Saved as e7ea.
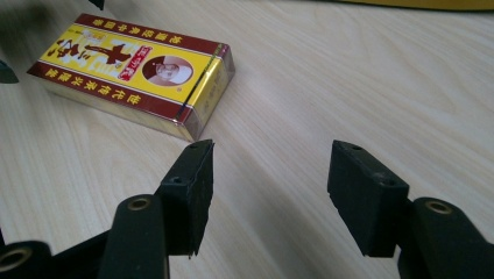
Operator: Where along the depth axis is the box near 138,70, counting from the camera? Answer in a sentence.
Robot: From the viewpoint of this photo, the box near 138,70 is 15.2 centimeters away.
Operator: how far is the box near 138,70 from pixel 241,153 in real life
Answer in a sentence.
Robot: The box near 138,70 lies at a distance from pixel 241,153 of about 8.0 centimeters.
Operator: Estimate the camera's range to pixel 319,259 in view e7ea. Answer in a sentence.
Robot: Pixel 319,259 in view e7ea lies at roughly 11.9 centimeters from the camera.
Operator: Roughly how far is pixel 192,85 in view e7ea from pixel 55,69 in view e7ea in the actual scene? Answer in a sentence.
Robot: Measured point to point, pixel 192,85 in view e7ea and pixel 55,69 in view e7ea are 9.6 centimeters apart.
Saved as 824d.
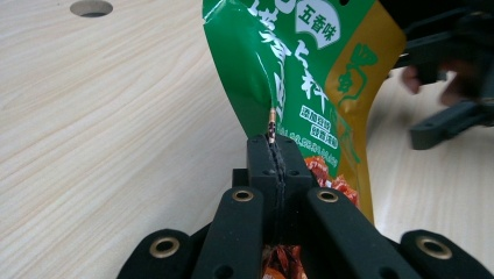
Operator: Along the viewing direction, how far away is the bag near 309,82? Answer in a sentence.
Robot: The estimated depth of the bag near 309,82 from the camera is 15.0 centimeters.
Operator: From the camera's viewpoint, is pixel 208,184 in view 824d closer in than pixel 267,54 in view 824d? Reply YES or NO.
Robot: NO
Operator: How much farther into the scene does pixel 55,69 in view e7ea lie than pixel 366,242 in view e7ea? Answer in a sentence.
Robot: From the viewpoint, pixel 55,69 in view e7ea is farther than pixel 366,242 in view e7ea by approximately 8.9 centimeters.
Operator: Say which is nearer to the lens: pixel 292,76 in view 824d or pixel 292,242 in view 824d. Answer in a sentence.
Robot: Of pixel 292,76 in view 824d and pixel 292,242 in view 824d, the one in front from the camera's view is pixel 292,242 in view 824d.
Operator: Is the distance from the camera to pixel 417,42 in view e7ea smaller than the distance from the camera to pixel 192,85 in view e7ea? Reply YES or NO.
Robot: NO
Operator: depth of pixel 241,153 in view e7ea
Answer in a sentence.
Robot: The z-distance from the camera to pixel 241,153 in view e7ea is 14.8 centimeters.
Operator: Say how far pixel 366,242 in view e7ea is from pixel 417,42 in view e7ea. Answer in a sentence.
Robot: The real-world distance between pixel 366,242 in view e7ea and pixel 417,42 in view e7ea is approximately 15.4 centimeters.
